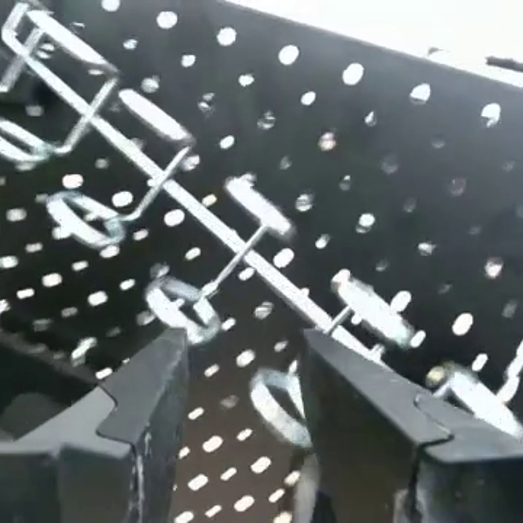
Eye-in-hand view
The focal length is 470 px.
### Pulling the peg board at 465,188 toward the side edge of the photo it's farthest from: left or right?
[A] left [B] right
A

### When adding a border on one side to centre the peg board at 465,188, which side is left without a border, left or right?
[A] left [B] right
A

